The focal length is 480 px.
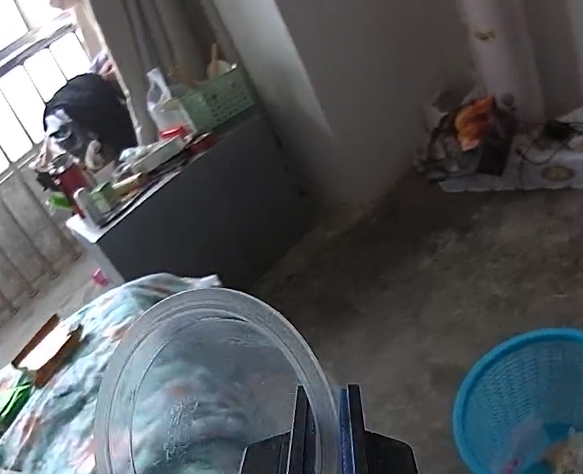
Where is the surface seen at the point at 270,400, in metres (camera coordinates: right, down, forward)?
(-0.007, 0.047, 0.132)

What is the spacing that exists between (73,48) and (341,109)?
1.557 metres

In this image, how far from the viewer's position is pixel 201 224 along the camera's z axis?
1232mm

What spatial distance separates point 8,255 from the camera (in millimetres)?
2099

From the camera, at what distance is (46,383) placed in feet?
1.548

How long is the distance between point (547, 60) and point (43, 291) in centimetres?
235.6

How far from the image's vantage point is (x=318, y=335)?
1088 mm

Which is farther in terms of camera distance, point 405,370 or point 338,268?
point 338,268

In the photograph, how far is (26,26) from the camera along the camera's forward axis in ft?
6.696

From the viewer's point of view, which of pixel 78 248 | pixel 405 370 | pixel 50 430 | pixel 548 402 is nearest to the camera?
pixel 50 430

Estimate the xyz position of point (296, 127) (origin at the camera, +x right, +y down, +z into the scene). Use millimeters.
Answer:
(13, -329, 1408)

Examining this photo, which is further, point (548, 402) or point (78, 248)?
point (78, 248)

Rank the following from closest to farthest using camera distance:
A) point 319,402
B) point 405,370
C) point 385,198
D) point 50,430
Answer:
point 319,402
point 50,430
point 405,370
point 385,198

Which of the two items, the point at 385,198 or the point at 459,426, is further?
the point at 385,198

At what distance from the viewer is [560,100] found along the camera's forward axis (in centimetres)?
126.8

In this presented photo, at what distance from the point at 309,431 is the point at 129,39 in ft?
4.723

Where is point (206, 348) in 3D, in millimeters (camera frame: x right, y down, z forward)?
(-25, 32, 137)

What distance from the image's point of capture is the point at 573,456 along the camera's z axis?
56.2 centimetres

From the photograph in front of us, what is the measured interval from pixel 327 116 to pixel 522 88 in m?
0.558

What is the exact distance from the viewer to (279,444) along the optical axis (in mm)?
93

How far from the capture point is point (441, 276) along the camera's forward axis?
41.97 inches

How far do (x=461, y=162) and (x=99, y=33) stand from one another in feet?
3.551

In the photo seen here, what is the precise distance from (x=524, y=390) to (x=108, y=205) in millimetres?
1035
